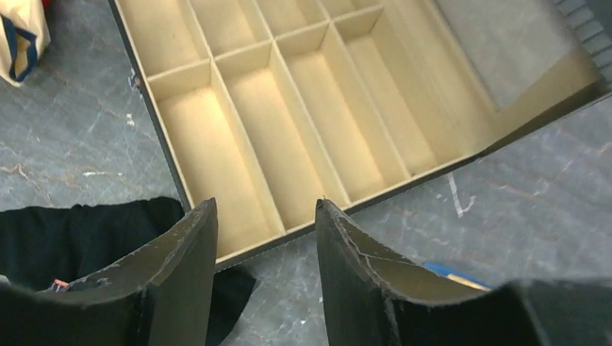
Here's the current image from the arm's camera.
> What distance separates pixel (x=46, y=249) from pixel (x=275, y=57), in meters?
approx. 0.252 meters
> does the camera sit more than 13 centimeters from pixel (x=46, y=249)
yes
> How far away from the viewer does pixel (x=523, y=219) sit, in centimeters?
approx. 41.5 centimeters
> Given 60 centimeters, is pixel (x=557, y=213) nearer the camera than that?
yes
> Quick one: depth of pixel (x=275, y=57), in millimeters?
approx. 378 millimeters
